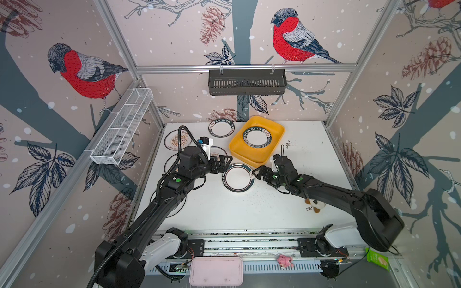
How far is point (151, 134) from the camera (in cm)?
117.7
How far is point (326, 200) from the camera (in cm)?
54.7
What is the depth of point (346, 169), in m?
1.05
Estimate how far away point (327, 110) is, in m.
1.19
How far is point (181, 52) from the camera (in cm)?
90.4
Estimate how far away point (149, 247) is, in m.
0.53
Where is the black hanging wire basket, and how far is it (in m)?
(272, 82), 0.952 m
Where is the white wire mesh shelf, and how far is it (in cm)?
(119, 126), 78.3 cm
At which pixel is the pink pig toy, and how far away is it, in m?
(284, 261), 0.688 m
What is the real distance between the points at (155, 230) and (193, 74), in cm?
82.5
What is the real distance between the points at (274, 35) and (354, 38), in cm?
39.3
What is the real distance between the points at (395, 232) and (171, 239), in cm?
66.4
